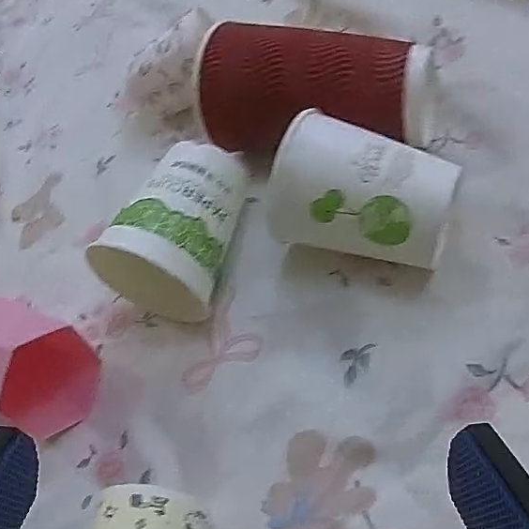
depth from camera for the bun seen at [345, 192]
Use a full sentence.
I don't see any bun in this image.
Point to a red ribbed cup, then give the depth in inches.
[309, 84], 11.9 inches
